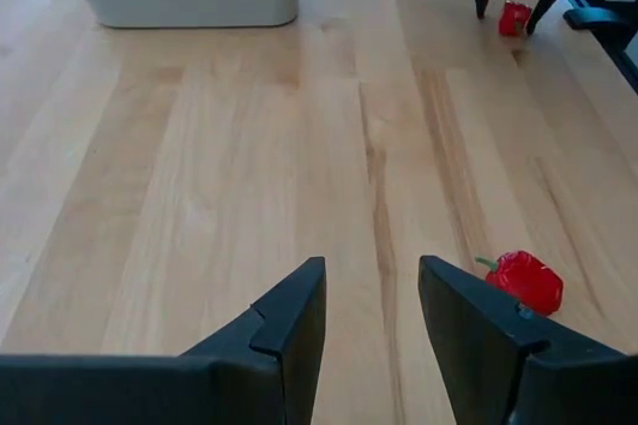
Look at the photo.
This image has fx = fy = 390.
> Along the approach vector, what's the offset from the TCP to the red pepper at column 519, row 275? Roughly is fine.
Approximately 8 centimeters.
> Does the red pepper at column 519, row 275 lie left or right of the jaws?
Right.
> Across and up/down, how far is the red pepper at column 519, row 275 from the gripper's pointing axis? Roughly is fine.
8 centimeters right, 4 centimeters down.
